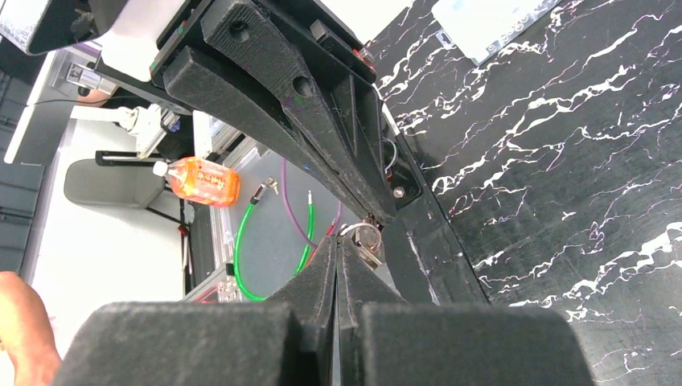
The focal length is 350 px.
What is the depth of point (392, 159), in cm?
59.1
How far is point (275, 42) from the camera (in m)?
0.137
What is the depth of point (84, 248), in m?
2.117
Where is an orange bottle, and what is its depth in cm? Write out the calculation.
Position in the image: (202, 181)
Edges: (154, 168), (238, 190)
Apparent size = sqrt((238 - 154)^2 + (190 - 168)^2) = 87 px
Real size ≈ 19.9 cm
Distance = focal length * real size / apparent size = 350 * 19.9 / 87 = 80.1 cm
